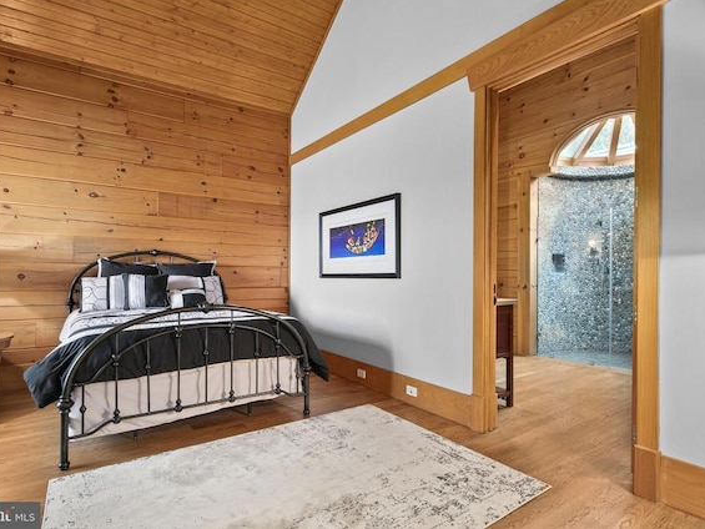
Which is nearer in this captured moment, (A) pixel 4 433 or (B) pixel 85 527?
(B) pixel 85 527

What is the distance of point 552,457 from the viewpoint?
235 cm

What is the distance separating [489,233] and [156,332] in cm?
223

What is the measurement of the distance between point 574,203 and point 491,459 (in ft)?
13.7

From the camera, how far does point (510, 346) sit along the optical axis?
10.5 ft

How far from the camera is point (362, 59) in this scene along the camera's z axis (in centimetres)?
396

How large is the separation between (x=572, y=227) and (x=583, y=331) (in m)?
1.33

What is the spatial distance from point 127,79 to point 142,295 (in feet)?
7.59

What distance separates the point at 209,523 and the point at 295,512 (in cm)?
36

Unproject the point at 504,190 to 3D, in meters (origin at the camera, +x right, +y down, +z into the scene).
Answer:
(2.04, -0.99, 5.51)

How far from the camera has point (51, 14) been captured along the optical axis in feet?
11.9

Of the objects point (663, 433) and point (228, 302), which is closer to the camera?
point (663, 433)

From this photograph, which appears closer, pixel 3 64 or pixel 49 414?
pixel 49 414

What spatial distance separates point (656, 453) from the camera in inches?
74.5

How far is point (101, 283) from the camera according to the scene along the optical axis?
12.3 feet

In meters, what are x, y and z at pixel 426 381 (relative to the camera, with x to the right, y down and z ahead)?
(0.56, 0.89, 3.14)

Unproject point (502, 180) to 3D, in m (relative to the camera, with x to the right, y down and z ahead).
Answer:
(2.01, -1.13, 5.54)

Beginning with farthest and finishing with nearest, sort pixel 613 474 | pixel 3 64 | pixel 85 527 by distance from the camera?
1. pixel 3 64
2. pixel 613 474
3. pixel 85 527

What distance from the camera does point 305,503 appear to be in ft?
6.11

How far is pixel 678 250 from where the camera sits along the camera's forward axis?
1.84 meters

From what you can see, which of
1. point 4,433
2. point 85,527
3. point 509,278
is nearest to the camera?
point 85,527

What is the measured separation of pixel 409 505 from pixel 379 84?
3.27m

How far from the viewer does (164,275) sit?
3908 millimetres
